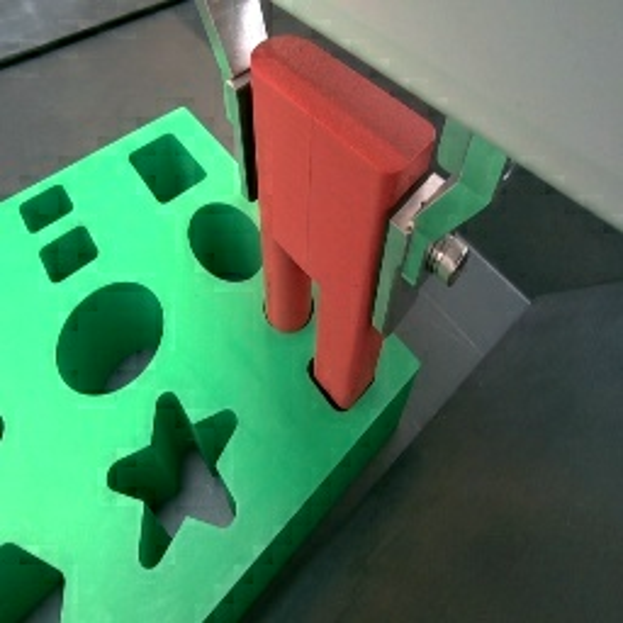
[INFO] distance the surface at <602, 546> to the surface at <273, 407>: 4.9 inches
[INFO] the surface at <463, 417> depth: 8.3 inches
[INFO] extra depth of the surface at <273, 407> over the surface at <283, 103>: 2.2 inches
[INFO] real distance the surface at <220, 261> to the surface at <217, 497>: 4.7 inches
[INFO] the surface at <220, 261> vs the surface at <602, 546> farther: the surface at <220, 261>
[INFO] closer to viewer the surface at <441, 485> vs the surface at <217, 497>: the surface at <441, 485>
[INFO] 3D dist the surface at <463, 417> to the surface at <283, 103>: 6.4 inches
